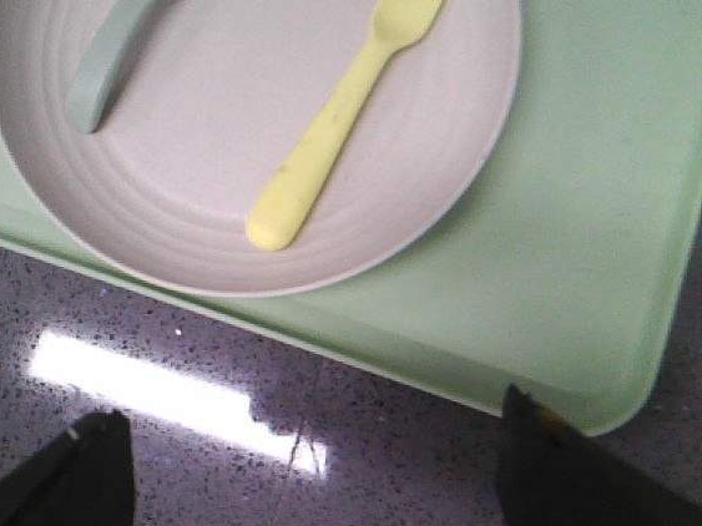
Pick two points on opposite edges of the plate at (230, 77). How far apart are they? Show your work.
Physical size ~ 19.8 cm
Edge pixels: (6, 148), (491, 148)
Size in pixels = 491 - 6 = 485 px
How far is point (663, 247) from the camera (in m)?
0.26
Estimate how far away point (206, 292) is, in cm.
24.4
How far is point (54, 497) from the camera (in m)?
0.09
